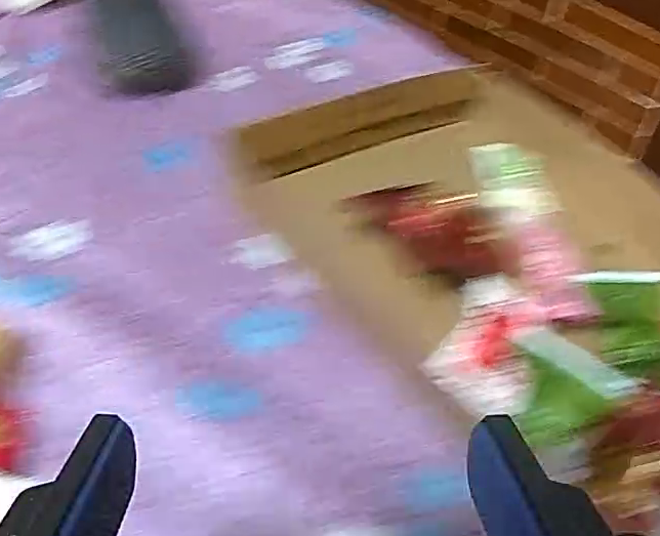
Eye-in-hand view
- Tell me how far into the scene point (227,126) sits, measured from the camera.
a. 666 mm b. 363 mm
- b. 363 mm
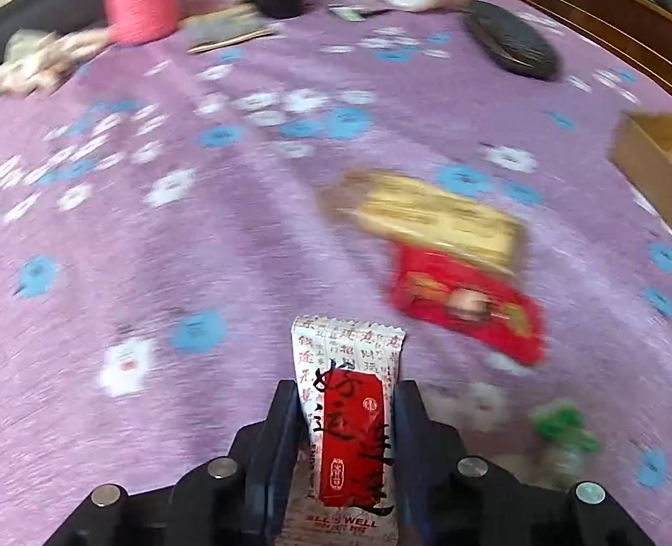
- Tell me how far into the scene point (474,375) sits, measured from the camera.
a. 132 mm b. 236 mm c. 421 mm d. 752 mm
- a. 132 mm
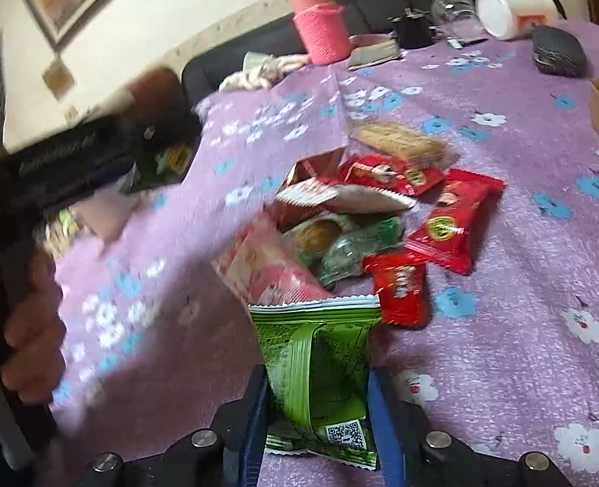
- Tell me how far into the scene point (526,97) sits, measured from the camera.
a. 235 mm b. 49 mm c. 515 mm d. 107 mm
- a. 235 mm
